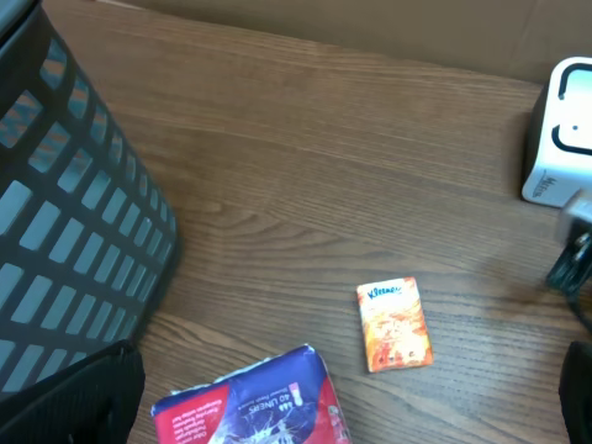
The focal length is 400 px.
1. To drag a cursor across this photo from the red-and-blue liner pack to the small orange packet at (390, 308), which way would you move the mouse, left or right?
right
2. Is there more horizontal room between the small orange packet at (390, 308) and the right edge of the photo than between it and the left edge?
no
